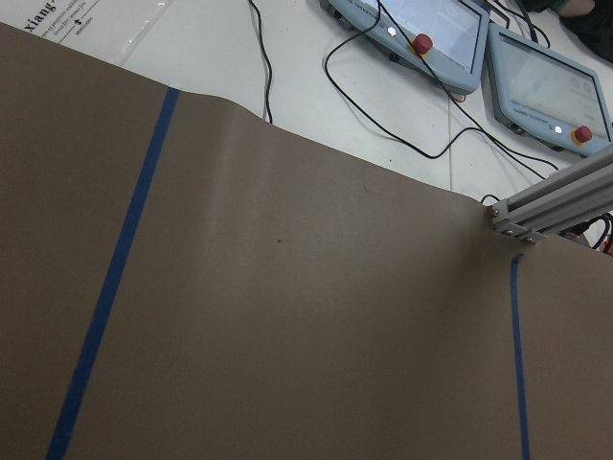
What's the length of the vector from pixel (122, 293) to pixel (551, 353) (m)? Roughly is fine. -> approximately 0.44 m
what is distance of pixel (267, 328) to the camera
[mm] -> approximately 357 mm
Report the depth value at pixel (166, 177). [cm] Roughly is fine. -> approximately 37 cm
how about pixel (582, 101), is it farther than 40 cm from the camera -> yes
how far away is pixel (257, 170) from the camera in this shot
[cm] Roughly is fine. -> approximately 41 cm
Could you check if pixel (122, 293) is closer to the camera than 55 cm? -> yes
